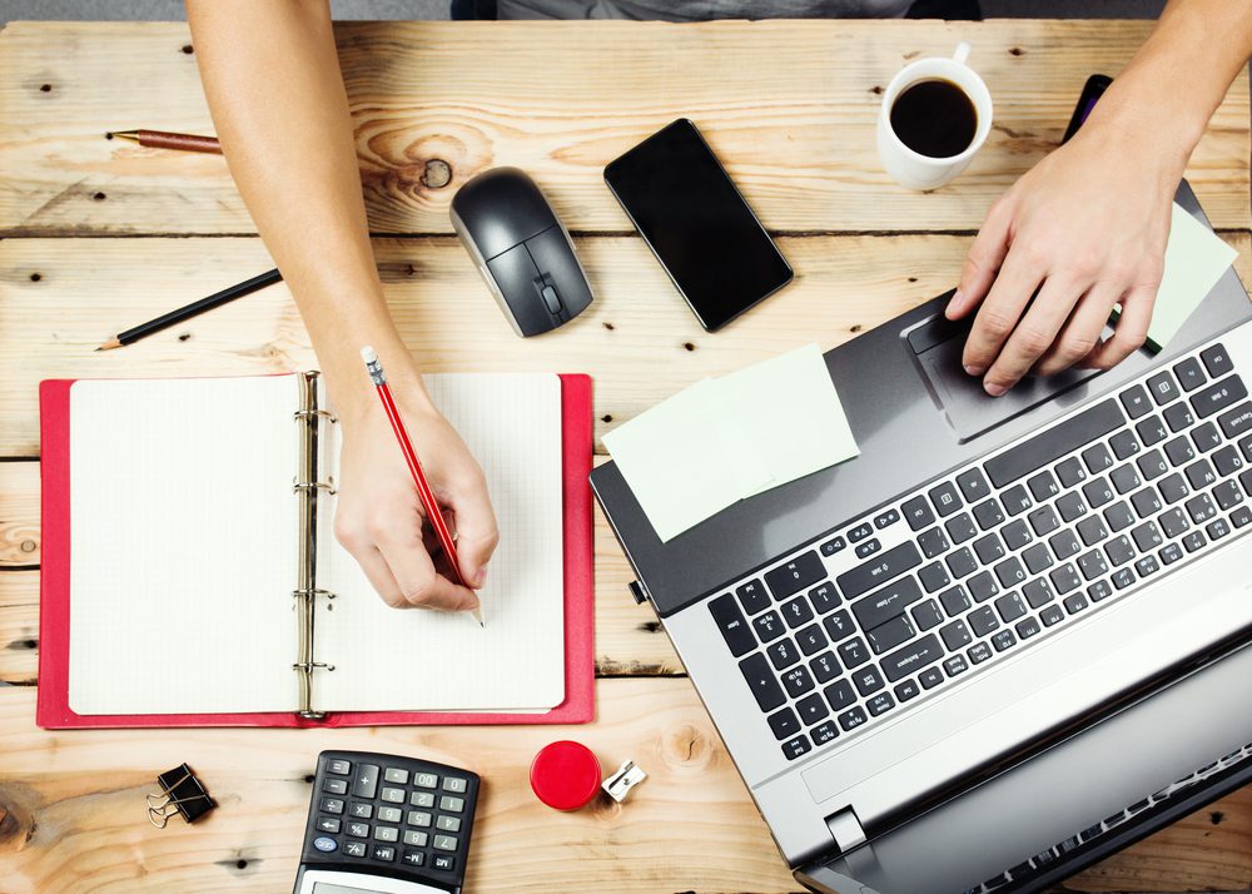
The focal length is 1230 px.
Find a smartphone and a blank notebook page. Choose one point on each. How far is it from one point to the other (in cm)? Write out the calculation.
Smartphone: pixel (697, 223), depth ≈ 81.7 cm
Blank notebook page: pixel (510, 591), depth ≈ 79.5 cm
Gap across the image ≈ 27.2 cm
Depth gap = 81.7 − 79.5 = 2.2 cm
Straight-line distance = √(gap across the image² + depth gap²) = √(27.2² + 2.2²) = 27.3 cm
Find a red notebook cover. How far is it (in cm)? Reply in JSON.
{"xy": [61, 594], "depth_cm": 79.7}
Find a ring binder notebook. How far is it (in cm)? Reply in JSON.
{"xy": [284, 526], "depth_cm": 79.8}
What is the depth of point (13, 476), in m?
0.811
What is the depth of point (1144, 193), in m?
0.745
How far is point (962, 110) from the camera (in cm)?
78.4
